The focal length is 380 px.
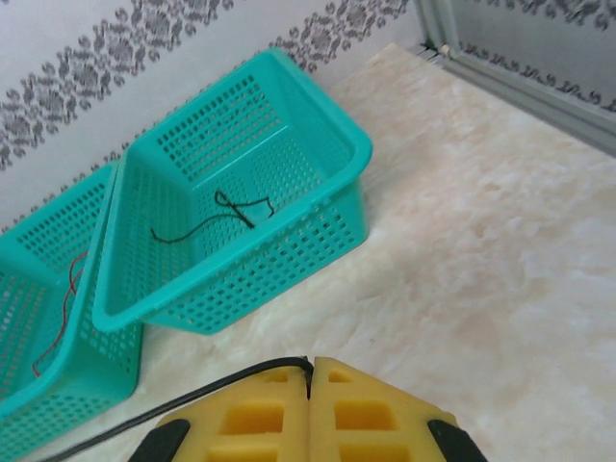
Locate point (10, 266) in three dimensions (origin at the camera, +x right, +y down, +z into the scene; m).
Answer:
(-0.445, 0.046, 0.558)

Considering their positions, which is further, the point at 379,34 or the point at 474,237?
the point at 379,34

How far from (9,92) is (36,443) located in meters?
0.42

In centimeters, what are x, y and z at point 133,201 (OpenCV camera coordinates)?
(-20.7, -4.0, 44.7)

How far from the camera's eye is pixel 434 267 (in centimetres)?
30.9

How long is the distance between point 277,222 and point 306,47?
0.39 m

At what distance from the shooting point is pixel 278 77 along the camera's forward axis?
50.2 centimetres

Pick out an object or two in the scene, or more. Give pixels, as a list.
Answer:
- thin black cable (192,397)
- black wire (246,220)

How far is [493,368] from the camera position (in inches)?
9.56

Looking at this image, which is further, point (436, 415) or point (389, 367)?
point (389, 367)

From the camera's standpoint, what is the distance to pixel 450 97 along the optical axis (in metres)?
0.43

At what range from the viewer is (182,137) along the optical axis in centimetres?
54.4

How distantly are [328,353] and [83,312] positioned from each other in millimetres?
212

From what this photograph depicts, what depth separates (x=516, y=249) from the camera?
0.934 ft

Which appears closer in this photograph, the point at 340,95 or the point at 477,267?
the point at 477,267

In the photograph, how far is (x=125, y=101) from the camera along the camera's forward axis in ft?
1.73

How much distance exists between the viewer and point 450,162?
37.2cm

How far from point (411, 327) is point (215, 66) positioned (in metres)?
0.45
